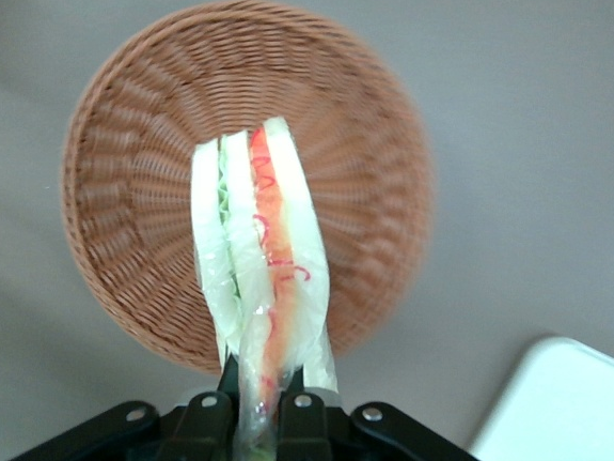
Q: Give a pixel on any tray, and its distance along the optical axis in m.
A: <564, 418>, 0.390 meters
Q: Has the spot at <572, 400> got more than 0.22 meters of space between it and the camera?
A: Yes
